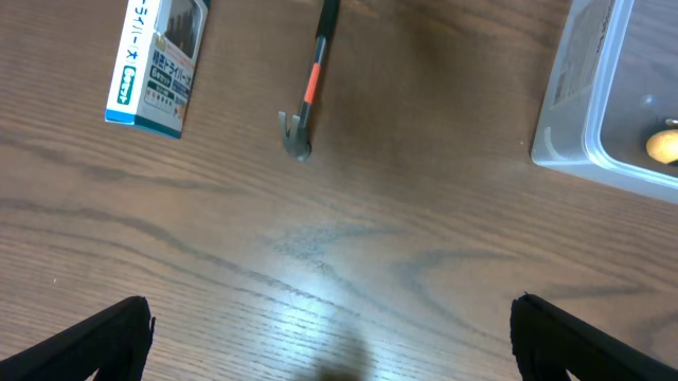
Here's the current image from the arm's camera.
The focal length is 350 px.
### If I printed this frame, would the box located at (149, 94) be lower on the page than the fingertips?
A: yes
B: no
B

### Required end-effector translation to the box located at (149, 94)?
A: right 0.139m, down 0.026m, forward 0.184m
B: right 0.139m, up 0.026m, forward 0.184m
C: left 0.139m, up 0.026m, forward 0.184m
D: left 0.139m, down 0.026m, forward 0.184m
C

